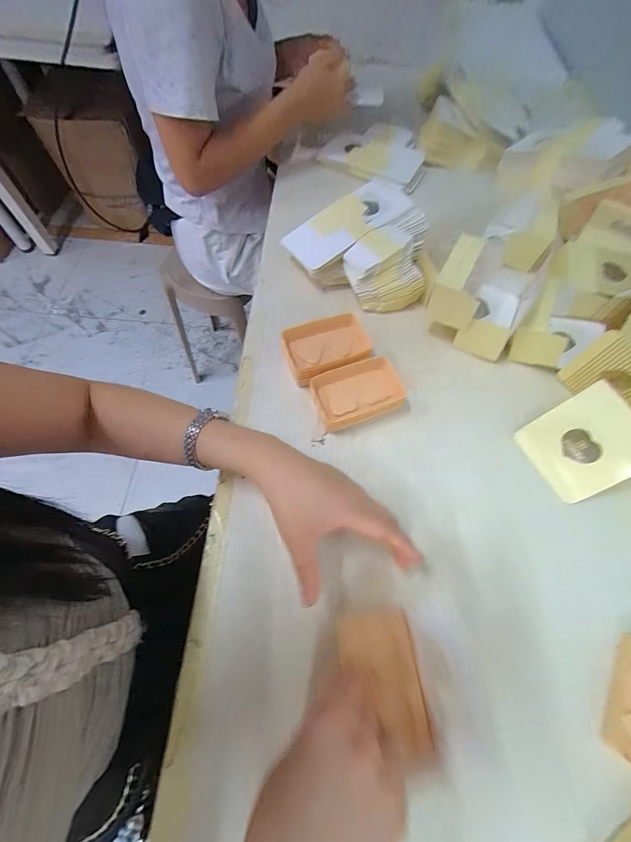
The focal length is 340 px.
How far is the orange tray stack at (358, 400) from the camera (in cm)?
40.5
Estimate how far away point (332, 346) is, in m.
0.409
